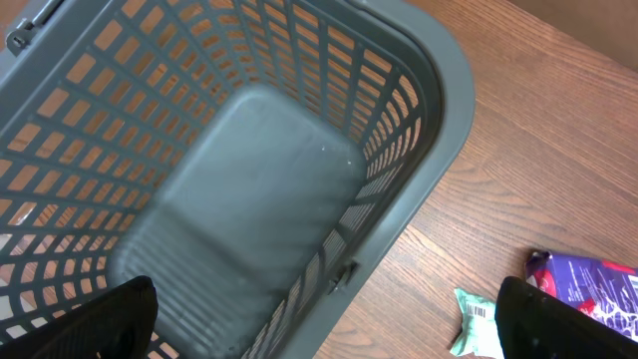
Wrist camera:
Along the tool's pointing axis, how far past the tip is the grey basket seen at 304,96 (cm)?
36cm.
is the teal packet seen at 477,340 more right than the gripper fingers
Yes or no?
Yes.
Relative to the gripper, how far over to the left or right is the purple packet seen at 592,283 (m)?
0.32m right.
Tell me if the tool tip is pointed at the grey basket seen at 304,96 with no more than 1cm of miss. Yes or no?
No.
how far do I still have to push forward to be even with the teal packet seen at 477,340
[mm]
217mm.
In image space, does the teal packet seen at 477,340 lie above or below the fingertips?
Below.
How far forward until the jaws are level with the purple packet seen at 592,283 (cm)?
22cm.
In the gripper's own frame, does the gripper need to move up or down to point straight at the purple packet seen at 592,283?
Down.
